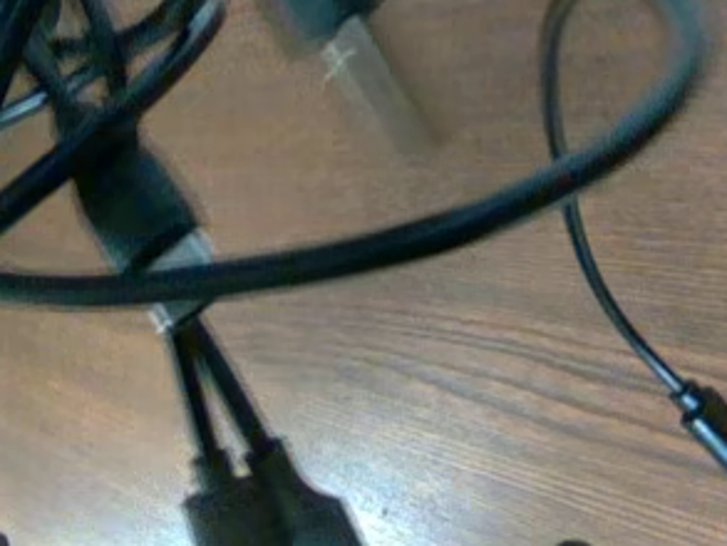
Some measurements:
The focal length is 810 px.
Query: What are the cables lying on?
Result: The cables are lying on a brown surface with a wood grain look.
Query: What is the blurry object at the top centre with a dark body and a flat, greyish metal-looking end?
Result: A cable plug
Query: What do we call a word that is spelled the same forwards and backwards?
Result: A word that reads the same in both directions is called a palindrome.
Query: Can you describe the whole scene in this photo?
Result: Several dark cables and connectors are spread over a brown surface with a wood grain pattern. One thick cable sweeps across the middle, while a thinner one curves down the right side. The picture is rather blurry, and light reflects off the surface near the bottom.
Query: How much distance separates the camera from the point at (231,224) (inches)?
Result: Approximately 17.0 in.
